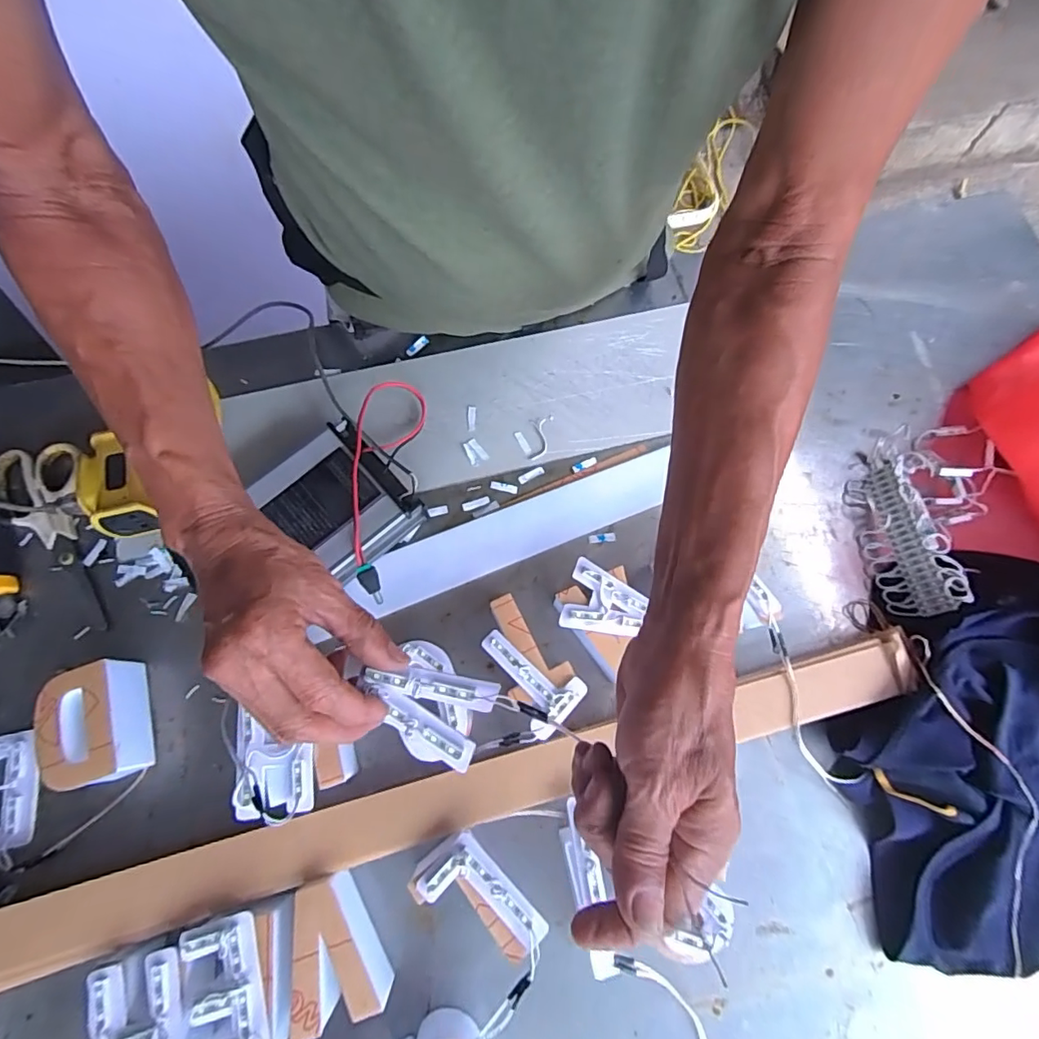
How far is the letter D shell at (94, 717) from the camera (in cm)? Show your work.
Edge pixels: (96, 661), (95, 785)
True span ≈ 9.5 cm
Apparent span = sqrt((96 - 95)^2 + (785 - 661)^2) = 124 px
Focal length ≈ 540 px
Depth = focal length * true span / apparent span = 540 * 9.5 / 124 = 41.4 cm
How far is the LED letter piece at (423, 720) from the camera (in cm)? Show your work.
Edge pixels: (366, 669), (464, 773)
True span ≈ 8.4 cm
Apparent span = sqrt((464 - 366)^2 + (773 - 669)^2) = 143 px
Depth = focal length * true span / apparent span = 540 * 8.4 / 143 = 31.7 cm
